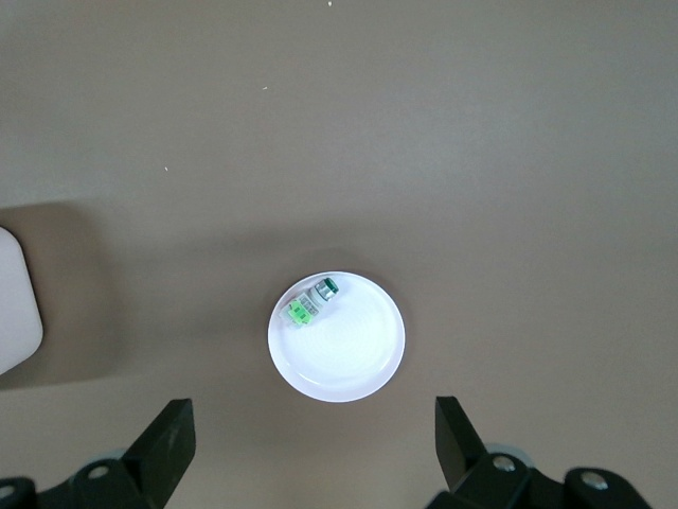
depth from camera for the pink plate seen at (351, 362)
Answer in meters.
0.568
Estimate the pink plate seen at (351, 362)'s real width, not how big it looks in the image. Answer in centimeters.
18.6
